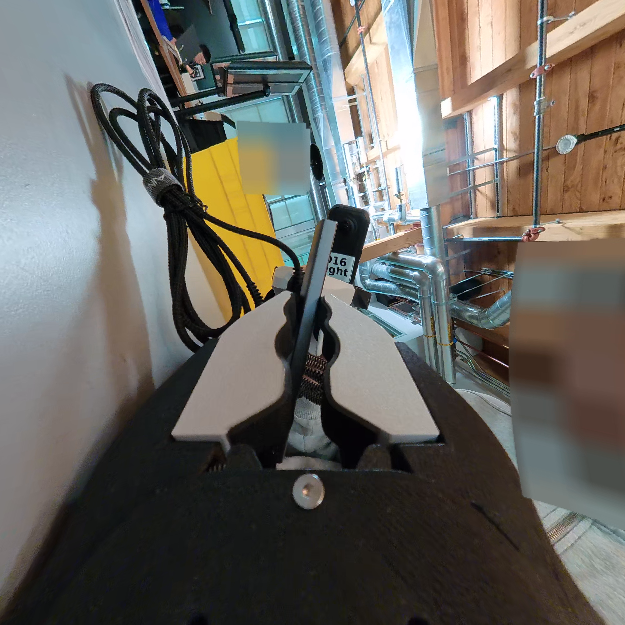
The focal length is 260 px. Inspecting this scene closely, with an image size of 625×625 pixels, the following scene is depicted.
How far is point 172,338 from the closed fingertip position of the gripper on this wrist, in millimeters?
79

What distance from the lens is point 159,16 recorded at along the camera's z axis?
2.508 m

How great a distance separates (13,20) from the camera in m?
0.105

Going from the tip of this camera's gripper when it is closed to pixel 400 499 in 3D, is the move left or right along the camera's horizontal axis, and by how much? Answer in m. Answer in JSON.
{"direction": "right", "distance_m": 0.018}

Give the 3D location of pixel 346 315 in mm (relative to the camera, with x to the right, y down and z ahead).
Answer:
(14, 1, 107)

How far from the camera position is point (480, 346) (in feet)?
11.157

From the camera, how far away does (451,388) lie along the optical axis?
75mm

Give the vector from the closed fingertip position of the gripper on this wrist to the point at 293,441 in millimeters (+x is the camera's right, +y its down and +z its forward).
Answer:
(-23, 177, 195)

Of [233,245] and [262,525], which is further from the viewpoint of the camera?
[233,245]

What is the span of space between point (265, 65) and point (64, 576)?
1307 mm

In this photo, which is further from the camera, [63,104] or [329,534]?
[63,104]

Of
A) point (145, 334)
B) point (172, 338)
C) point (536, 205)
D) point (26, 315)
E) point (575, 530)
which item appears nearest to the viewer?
point (26, 315)

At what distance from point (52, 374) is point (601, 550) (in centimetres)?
40.7

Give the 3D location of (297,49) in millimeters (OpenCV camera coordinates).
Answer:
(-263, -4471, 4460)

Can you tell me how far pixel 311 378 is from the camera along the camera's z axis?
0.413 feet

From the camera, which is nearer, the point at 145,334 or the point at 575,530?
the point at 145,334

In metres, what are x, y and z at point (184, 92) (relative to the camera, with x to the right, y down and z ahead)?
(-1.379, -2.370, 2.830)

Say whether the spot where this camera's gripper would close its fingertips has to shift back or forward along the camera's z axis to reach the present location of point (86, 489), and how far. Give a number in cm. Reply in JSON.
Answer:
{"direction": "back", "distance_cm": 9.0}

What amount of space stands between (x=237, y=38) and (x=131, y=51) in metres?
5.546

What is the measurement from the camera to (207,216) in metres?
0.146

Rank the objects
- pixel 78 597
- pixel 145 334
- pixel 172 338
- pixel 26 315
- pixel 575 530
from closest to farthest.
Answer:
pixel 78 597 → pixel 26 315 → pixel 145 334 → pixel 172 338 → pixel 575 530

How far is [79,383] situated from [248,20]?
721.4 cm

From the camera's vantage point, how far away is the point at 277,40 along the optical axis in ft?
15.289

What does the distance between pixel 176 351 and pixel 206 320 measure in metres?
0.092

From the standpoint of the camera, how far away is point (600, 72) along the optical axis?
5.906 feet

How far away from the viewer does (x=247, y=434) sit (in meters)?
0.066

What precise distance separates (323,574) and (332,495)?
1.1 centimetres
